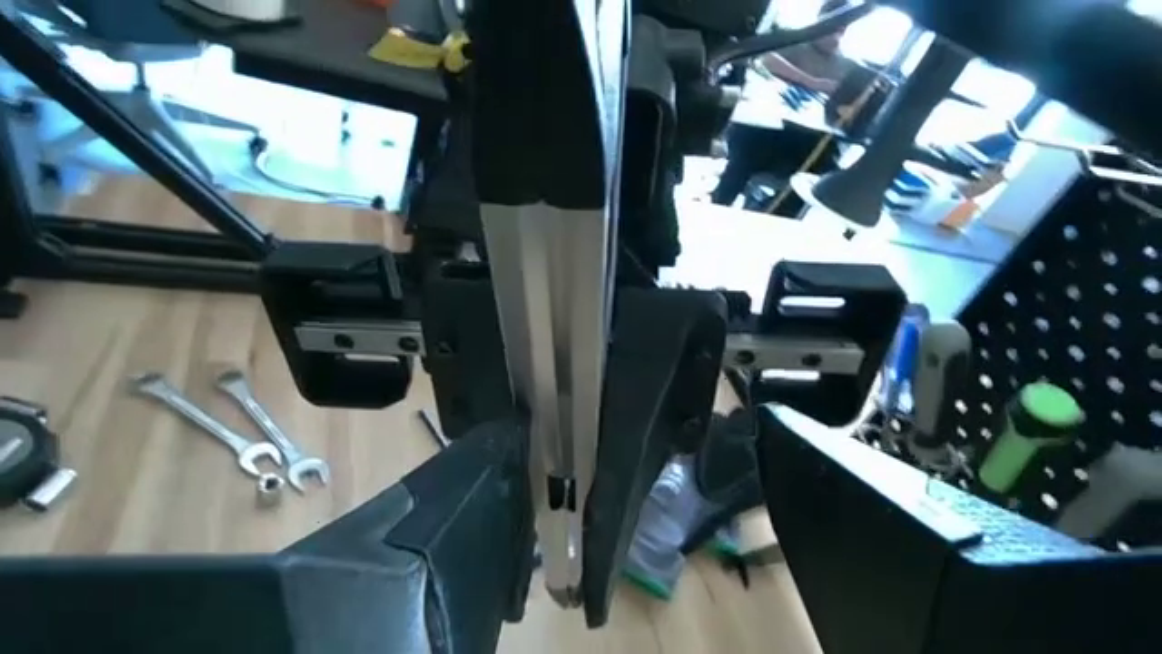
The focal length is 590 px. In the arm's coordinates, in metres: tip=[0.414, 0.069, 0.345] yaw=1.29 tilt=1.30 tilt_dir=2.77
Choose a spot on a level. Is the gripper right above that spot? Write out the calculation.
Level: pixel (552, 311)
Spot straight below the gripper: (603, 511)
Offset right in the picture: about -0.024 m
Offset up in the picture: about 0.004 m
Picture right, in the arm's axes = (cos(yaw), sin(yaw)) = (cos(1.29), sin(1.29)) = (0.277, 0.961)
Picture up, in the arm's axes = (-sin(yaw), cos(yaw)) = (-0.961, 0.277)
Move = offset right * picture right + offset up * picture up = -0.024 * (0.277, 0.961) + 0.004 * (-0.961, 0.277) = (-0.010, -0.022) m
Target = tip + move = (0.414, 0.069) + (-0.010, -0.022) = (0.404, 0.047) m
Distance to move = sqrt((-0.010)^2 + (-0.022)^2) = 0.024 m
Lined up (within 0.02 m)? 0.024 >= 0.02, so no
